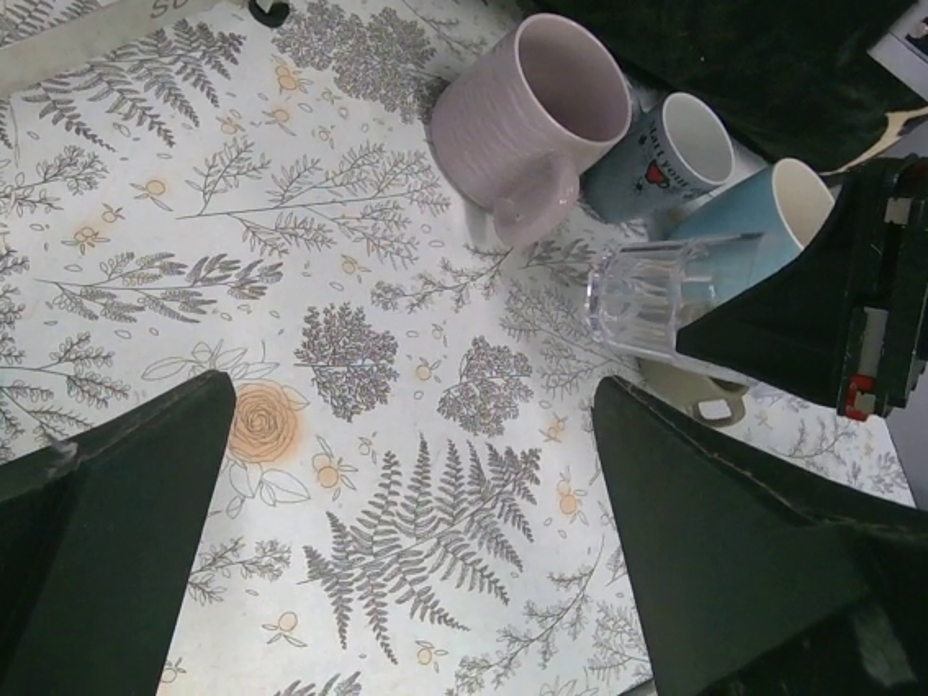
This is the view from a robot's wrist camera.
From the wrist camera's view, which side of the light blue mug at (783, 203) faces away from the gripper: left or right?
right

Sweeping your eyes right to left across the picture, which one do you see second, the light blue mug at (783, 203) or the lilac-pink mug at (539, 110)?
the lilac-pink mug

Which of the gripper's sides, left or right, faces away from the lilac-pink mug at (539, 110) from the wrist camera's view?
left

